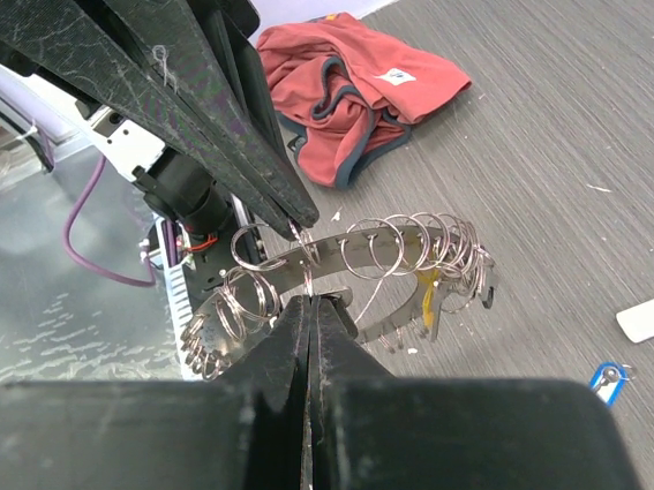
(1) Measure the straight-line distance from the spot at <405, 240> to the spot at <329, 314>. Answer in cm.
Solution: 6.1cm
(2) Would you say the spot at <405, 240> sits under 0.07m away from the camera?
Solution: no
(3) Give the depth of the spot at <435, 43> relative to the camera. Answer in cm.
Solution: 65.1cm
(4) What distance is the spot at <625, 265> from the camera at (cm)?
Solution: 45.3cm
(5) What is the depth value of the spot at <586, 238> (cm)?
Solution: 47.5cm
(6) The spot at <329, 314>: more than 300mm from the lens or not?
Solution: no
